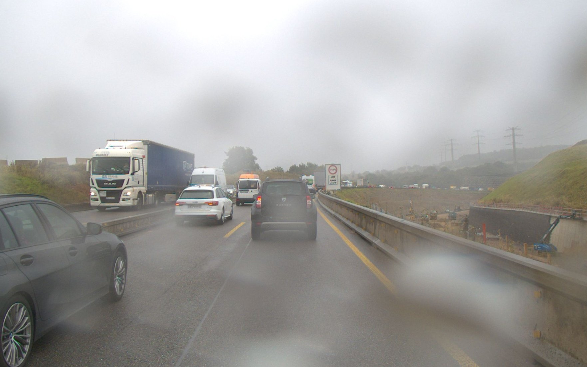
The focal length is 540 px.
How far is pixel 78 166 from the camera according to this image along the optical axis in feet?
195

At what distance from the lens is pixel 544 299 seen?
4620mm

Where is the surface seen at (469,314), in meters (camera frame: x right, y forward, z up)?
(2.03, 6.19, -1.44)

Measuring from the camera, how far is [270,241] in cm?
1401

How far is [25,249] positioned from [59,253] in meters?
0.39

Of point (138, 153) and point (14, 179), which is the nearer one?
point (138, 153)

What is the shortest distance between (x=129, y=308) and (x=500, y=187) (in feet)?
15.5

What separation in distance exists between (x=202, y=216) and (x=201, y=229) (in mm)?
439

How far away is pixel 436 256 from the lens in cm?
795

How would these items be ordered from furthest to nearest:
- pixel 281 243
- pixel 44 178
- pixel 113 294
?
pixel 44 178, pixel 281 243, pixel 113 294

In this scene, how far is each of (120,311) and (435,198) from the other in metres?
5.30

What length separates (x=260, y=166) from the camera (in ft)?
45.9

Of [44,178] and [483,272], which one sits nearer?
[483,272]

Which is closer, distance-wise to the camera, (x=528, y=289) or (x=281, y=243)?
(x=528, y=289)

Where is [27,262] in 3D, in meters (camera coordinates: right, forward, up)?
(-2.23, 4.50, -0.63)

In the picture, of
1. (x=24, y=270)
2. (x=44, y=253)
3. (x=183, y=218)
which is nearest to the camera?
(x=24, y=270)

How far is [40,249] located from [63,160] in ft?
193

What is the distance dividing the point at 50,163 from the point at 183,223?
4160cm

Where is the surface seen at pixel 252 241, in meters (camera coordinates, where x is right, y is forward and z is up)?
(-1.08, 13.97, -1.44)

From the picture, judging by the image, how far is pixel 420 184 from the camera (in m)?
8.99

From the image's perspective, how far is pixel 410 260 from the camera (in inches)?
368

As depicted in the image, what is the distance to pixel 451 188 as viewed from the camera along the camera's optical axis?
9.03m

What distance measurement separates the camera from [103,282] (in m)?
6.74
